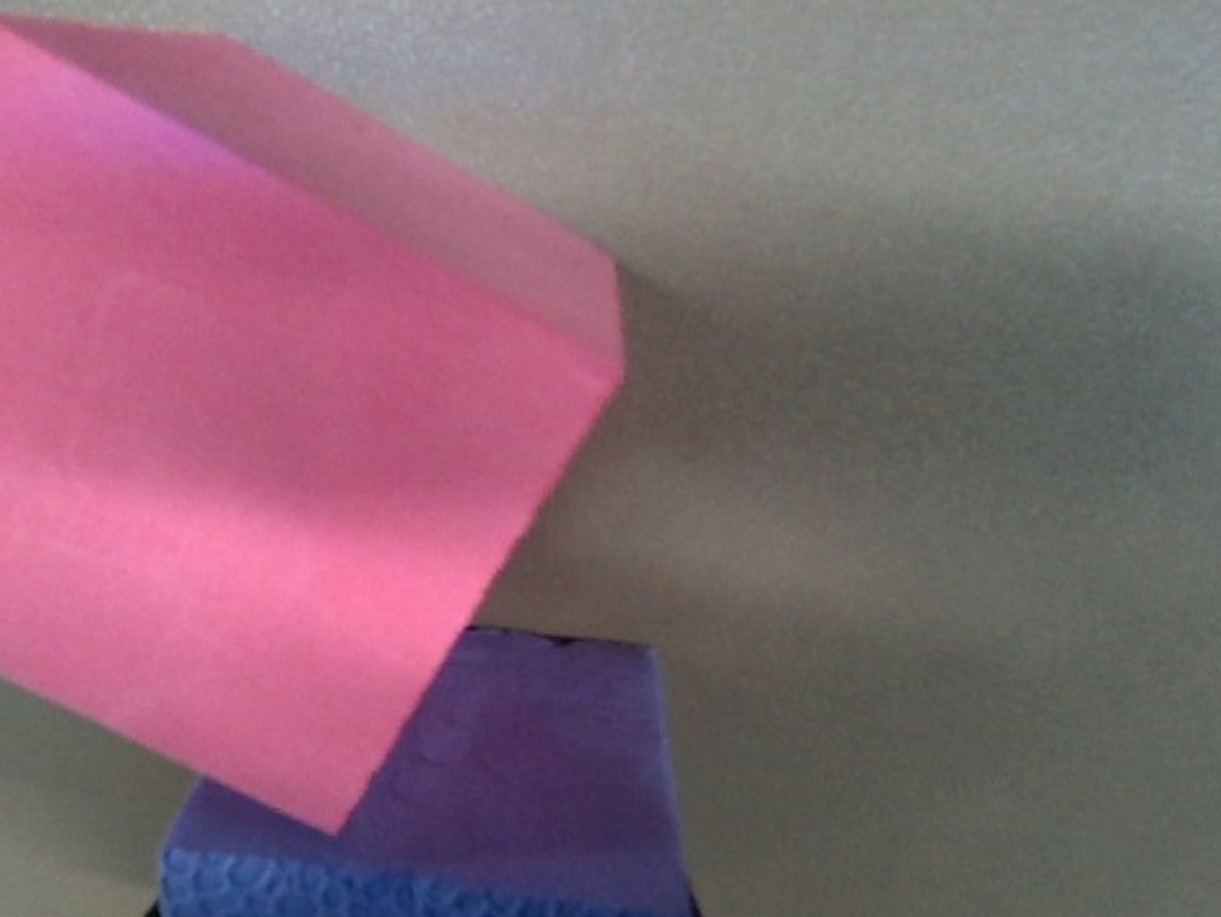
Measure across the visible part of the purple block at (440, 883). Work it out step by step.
Actual span ≈ 6.0 cm
Edge pixels: (162, 883), (687, 883)
Span in pixels = 687 - 162 = 525 px
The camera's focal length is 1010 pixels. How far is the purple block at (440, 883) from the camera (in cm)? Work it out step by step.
Depth = focal length · actual span / span in pixels = 1010 · 6.0 / 525 = 11.5 cm
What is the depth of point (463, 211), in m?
0.109
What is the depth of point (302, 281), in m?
0.084
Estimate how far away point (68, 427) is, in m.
0.091
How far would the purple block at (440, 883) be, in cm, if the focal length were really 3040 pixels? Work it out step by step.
Depth = focal length · actual span / span in pixels = 3040 · 6.0 / 525 = 34.7 cm
